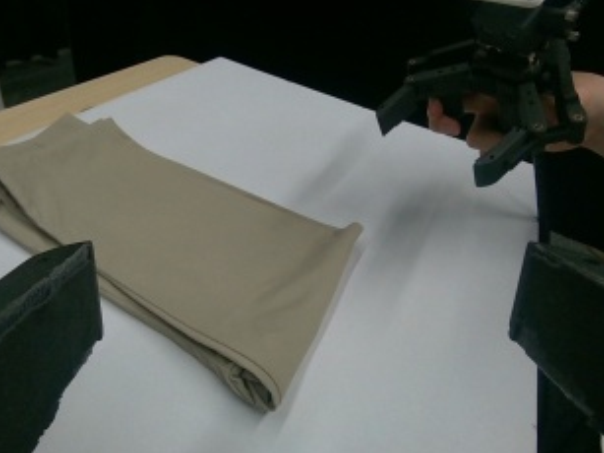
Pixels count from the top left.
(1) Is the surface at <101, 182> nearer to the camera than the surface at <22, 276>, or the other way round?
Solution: The surface at <22, 276>
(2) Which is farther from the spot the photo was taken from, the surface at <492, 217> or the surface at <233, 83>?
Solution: The surface at <233, 83>
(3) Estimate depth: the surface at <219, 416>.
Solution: 24.5 centimetres
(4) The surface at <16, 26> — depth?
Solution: 197.5 centimetres
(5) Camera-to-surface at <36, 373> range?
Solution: 6.3 centimetres
